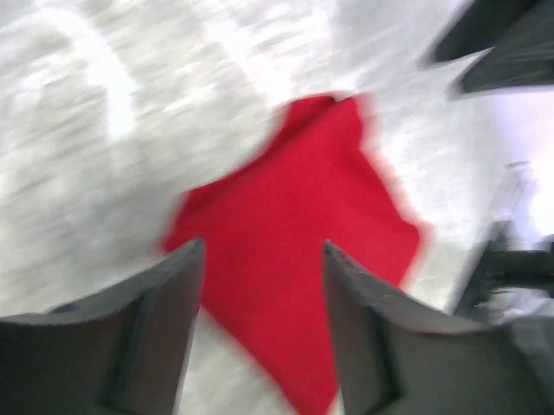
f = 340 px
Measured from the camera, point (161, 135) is 10.0 in away.
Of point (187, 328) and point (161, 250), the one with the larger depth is point (161, 250).
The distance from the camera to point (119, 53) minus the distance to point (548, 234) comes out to -21.4 in.
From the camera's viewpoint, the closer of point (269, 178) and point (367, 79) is point (269, 178).
